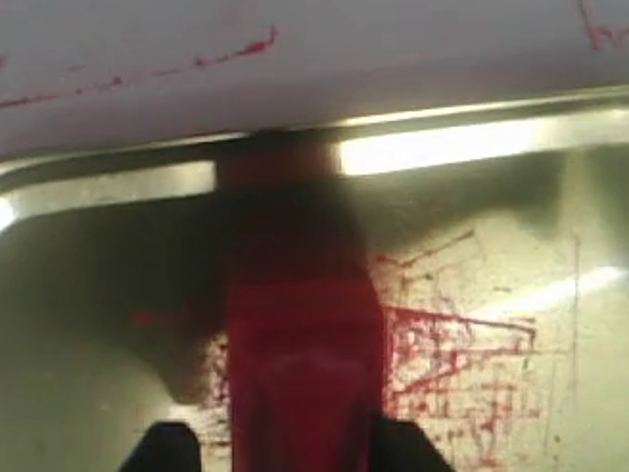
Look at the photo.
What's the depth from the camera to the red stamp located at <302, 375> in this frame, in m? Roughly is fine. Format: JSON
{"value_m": 0.12}
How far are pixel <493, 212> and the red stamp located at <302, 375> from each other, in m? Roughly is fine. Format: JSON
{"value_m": 0.04}
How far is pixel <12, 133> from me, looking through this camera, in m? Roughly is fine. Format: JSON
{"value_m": 0.13}
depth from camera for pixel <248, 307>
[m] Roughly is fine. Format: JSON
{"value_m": 0.13}
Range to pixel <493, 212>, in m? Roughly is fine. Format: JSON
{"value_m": 0.14}
